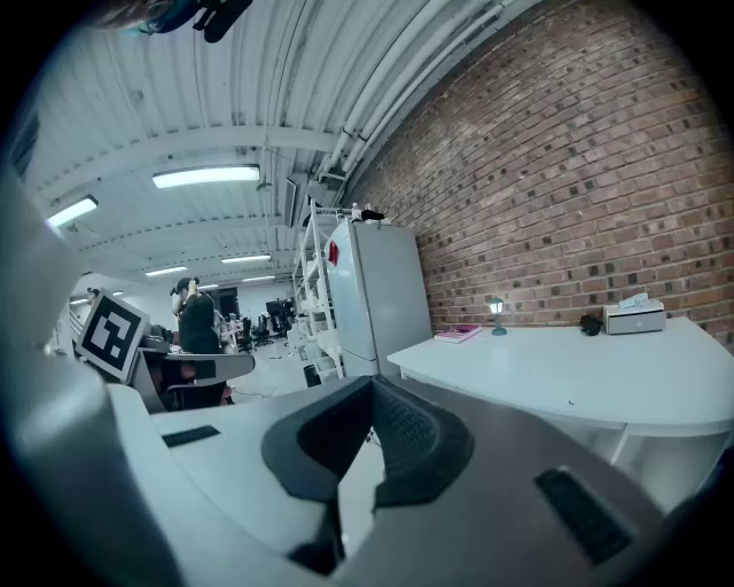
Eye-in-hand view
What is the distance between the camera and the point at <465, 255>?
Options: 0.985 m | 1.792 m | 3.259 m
0.985 m
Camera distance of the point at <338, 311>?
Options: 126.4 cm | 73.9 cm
126.4 cm
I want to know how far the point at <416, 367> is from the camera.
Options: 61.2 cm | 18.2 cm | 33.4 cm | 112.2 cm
61.2 cm
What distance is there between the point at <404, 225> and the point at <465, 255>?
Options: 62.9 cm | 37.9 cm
62.9 cm
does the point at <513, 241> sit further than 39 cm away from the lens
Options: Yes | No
Yes
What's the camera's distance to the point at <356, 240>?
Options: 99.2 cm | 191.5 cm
99.2 cm
